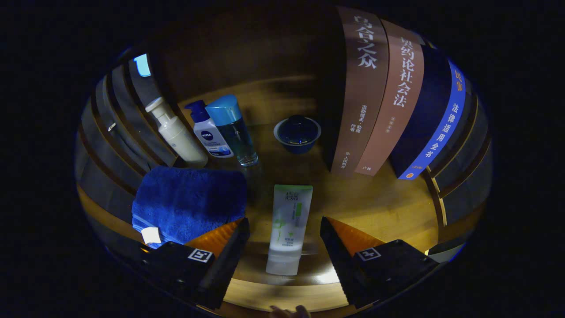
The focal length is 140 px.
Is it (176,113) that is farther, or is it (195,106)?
(176,113)

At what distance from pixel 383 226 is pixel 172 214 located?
28.6cm

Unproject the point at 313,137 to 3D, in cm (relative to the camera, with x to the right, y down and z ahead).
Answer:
(4.0, -4.7, 20.8)

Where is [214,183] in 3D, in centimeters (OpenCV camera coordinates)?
(-8.8, 2.5, 16.1)

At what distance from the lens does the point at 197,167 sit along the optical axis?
25.4 cm

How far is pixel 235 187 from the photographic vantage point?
17.3 cm

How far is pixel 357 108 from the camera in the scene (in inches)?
4.51

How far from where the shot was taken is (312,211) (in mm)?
186

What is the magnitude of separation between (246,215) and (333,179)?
145 mm

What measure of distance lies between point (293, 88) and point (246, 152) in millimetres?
163

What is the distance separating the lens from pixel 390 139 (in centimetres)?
13.6

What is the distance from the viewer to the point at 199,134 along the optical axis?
0.210 m

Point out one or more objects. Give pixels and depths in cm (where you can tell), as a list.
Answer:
- white lotion bottle (209, 132): 20.5 cm
- white-and-green tube (289, 227): 17.0 cm
- dark bowl (297, 134): 21.0 cm
- blue towel (190, 201): 14.4 cm
- pump bottle (176, 132): 18.1 cm
- blue-capped clear bottle (234, 130)

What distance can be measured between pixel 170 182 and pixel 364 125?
26.1 cm

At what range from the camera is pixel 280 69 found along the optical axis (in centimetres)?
20.3

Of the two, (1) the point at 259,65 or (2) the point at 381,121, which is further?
(1) the point at 259,65

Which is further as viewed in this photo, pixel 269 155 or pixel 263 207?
pixel 269 155

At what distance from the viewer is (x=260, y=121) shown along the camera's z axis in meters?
0.314
